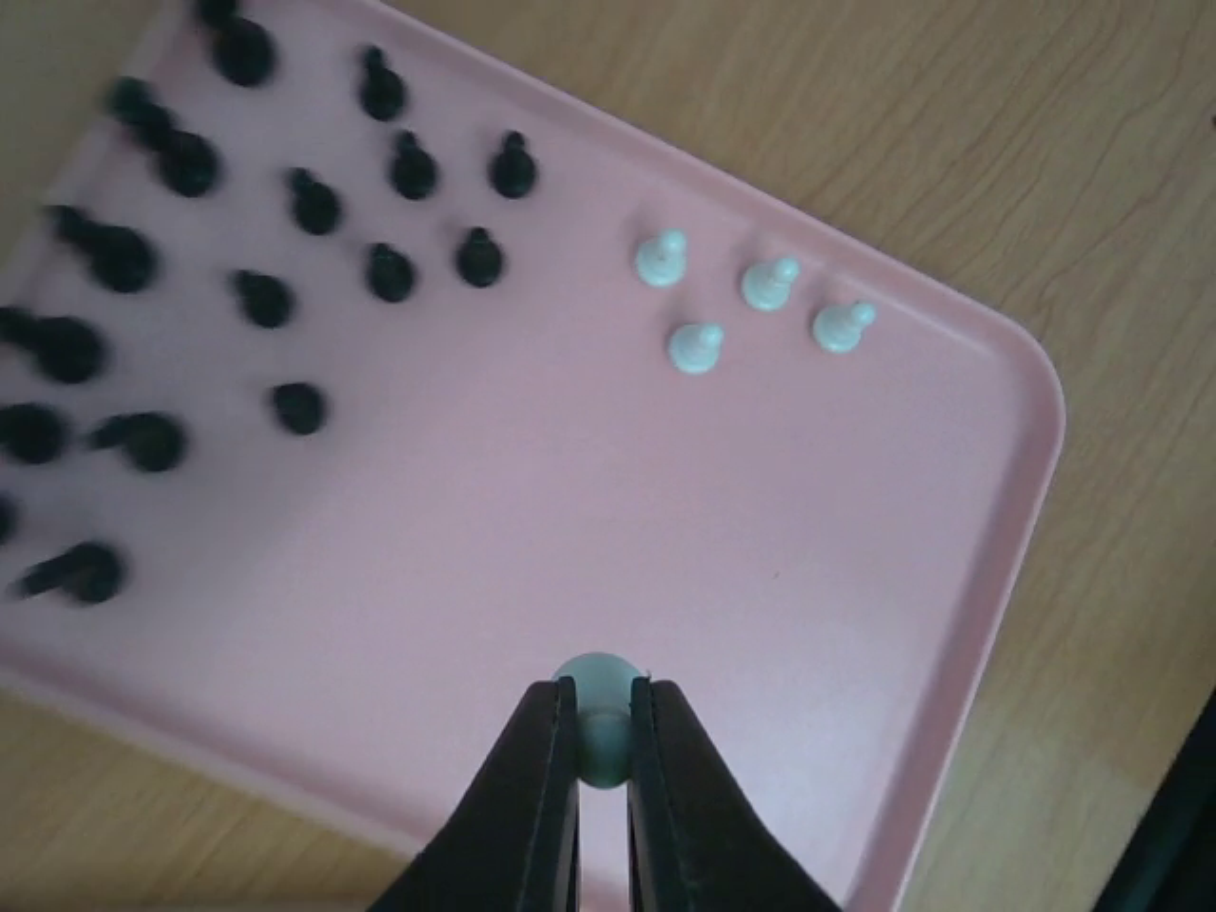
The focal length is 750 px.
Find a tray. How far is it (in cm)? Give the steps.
Position in the image: (787, 527)
Opposite edges: (348, 831), (643, 135)
Size in pixels = √((643 - 348)² + (831 - 135)²) = 756 px
Real size ≈ 22.6 cm
Distance = focal length × real size / size in pixels = 750 × 22.6 / 756 = 22.4 cm
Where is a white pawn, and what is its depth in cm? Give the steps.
Position in the image: (660, 261)
Opposite edges: (635, 259), (684, 259)
Size in pixels = 684 - 635 = 49 px
Real size ≈ 1.6 cm
Distance = focal length × real size / size in pixels = 750 × 1.6 / 49 = 24.5 cm
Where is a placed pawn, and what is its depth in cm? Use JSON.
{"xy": [838, 327], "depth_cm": 23.4}
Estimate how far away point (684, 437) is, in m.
0.23
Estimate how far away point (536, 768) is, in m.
0.07
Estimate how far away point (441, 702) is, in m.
0.22
